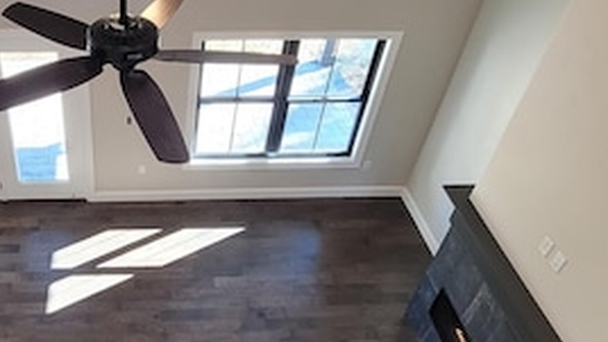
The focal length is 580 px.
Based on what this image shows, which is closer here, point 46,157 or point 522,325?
point 522,325

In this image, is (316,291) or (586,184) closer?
(586,184)

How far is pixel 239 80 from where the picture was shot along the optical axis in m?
5.22

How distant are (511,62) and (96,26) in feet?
11.9

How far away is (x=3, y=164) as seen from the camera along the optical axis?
4866mm

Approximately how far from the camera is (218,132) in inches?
215

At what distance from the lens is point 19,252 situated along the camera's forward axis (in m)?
4.58

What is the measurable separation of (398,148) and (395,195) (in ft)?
1.89

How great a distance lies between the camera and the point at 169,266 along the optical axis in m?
4.82

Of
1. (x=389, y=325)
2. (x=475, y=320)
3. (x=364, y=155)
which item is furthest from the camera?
(x=364, y=155)

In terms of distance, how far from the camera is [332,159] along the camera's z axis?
19.3 ft

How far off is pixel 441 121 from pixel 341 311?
77.4 inches

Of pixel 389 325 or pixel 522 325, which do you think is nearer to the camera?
pixel 522 325

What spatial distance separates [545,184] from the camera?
359 centimetres

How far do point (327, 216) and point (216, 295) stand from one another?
5.19ft

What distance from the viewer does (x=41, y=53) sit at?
434cm

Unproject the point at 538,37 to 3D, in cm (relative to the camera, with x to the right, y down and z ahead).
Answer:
(146, -88, 447)

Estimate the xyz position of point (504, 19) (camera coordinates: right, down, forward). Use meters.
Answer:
(1.37, -1.10, 4.86)

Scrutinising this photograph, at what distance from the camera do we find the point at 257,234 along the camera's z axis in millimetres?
5410

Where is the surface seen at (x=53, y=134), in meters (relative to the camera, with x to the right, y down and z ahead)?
(-2.28, -0.34, 4.95)

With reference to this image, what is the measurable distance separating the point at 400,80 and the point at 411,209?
4.38 feet

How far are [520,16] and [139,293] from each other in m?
3.43

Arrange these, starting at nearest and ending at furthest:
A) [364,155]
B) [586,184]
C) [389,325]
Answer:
[586,184] < [389,325] < [364,155]
